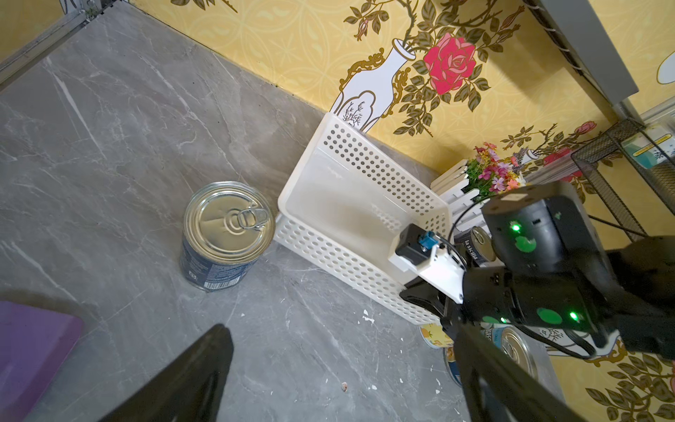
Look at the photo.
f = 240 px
Along the camera's viewing axis, the spot at pixel 205,97 is 423 millimetres out.
The camera is separated from the spot at pixel 141,20 by 425 millimetres.
The straight-line distance between the spot at pixel 205,97 and the spot at pixel 248,134 is 95 millimetres.
The range from the camera to the spot at pixel 191,195 is 334 millimetres.
Of the pair the spot at pixel 160,222 and the spot at pixel 248,134, the one farther out is the spot at pixel 248,134.
Looking through the camera, the spot at pixel 517,370 is about 68 millimetres away.
In this image, the depth of the spot at pixel 573,29 is roughly 341 millimetres.
The real-world distance between the spot at pixel 191,195 and the spot at pixel 160,222 is approximately 52 millimetres.
